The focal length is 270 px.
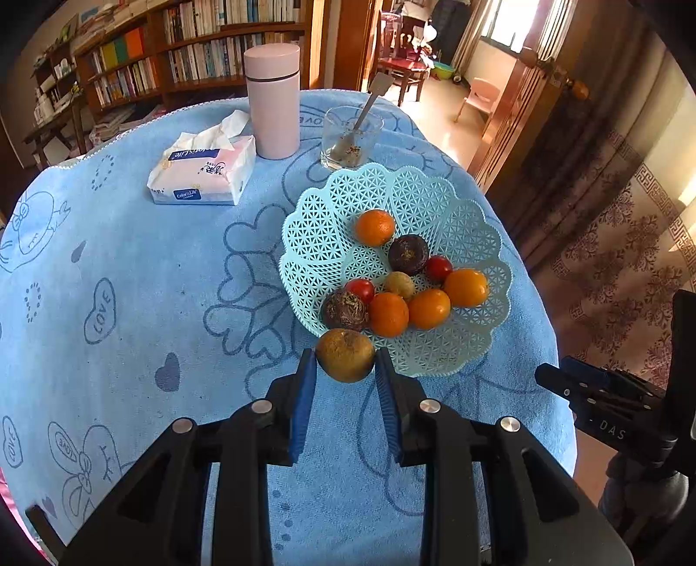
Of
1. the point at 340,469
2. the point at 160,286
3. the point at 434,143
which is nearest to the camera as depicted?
the point at 340,469

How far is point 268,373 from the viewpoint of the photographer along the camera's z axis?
8.59 inches

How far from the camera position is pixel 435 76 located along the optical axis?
2792 mm

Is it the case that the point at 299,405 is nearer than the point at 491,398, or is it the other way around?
the point at 299,405

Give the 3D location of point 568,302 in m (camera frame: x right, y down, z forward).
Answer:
(0.653, 0.043, 0.582)

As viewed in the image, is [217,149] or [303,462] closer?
[303,462]

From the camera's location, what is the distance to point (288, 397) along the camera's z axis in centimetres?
8.6

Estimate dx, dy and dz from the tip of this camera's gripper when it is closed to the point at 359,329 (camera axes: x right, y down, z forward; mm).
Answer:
(11, -1, 84)

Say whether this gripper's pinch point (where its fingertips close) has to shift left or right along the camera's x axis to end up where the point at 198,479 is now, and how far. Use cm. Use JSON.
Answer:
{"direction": "left", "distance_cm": 4.3}

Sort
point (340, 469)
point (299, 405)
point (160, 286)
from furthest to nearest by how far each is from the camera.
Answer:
point (160, 286)
point (340, 469)
point (299, 405)

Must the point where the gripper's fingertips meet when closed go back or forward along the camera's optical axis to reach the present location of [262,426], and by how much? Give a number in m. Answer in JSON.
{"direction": "back", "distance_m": 0.058}

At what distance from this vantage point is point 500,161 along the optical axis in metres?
0.58

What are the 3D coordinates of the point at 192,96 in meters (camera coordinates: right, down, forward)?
(-0.870, -1.082, 1.040)

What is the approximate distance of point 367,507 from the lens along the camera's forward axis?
172 mm

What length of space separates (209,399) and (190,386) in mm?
23

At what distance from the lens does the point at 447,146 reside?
1810 millimetres

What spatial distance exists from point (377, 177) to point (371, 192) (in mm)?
18

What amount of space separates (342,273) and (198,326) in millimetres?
153

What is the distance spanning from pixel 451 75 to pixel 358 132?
4.32 meters

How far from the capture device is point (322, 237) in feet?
0.86

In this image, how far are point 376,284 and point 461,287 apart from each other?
83 mm

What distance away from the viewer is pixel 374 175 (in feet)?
0.88

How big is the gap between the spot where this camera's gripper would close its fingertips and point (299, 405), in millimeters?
49

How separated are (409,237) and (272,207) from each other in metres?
0.15

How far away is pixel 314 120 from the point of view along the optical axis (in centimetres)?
37.2

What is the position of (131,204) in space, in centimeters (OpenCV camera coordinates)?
(-30.1, -11.7, 27.4)
